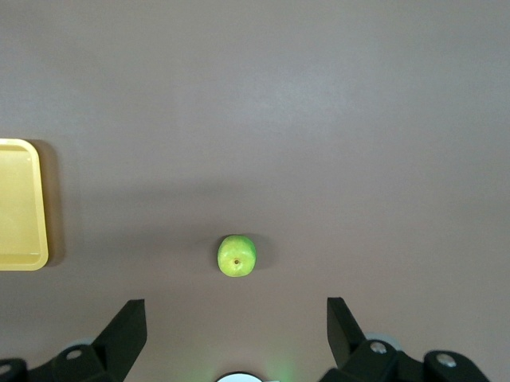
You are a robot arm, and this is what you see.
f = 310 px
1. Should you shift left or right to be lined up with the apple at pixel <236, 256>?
left
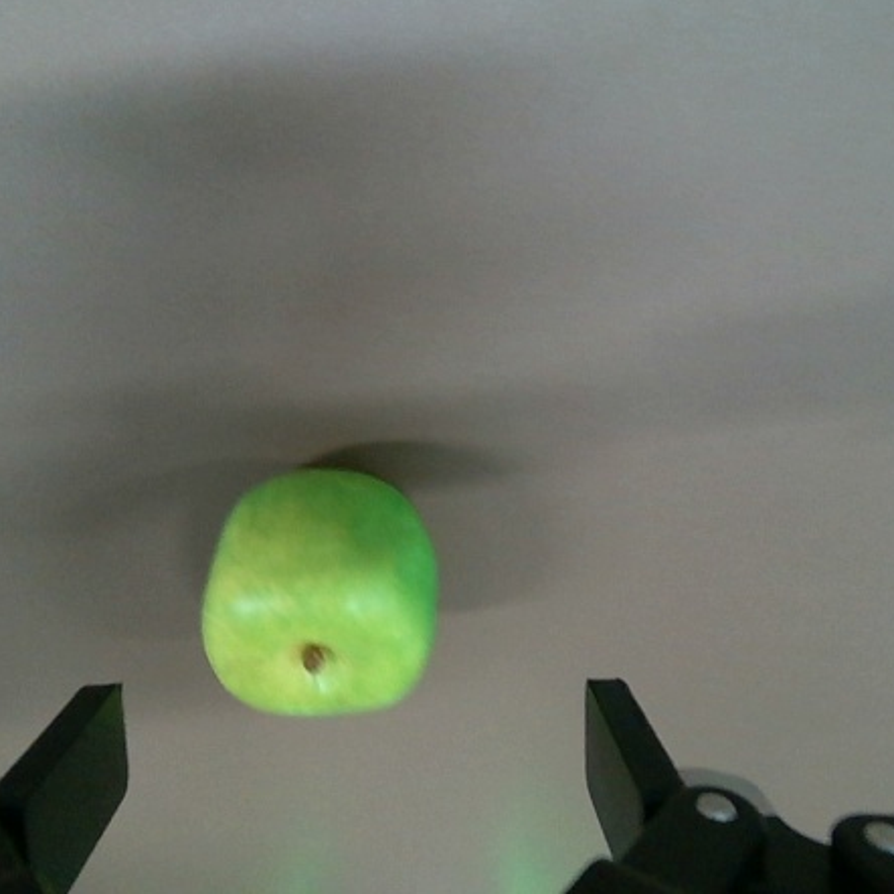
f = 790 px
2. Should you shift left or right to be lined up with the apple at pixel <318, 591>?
left
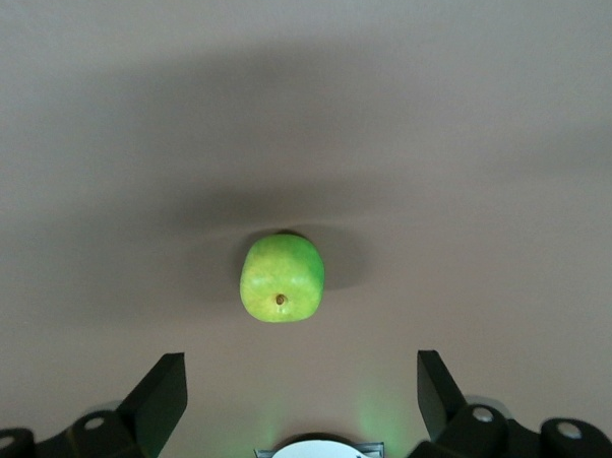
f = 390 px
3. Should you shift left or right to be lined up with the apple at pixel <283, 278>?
left
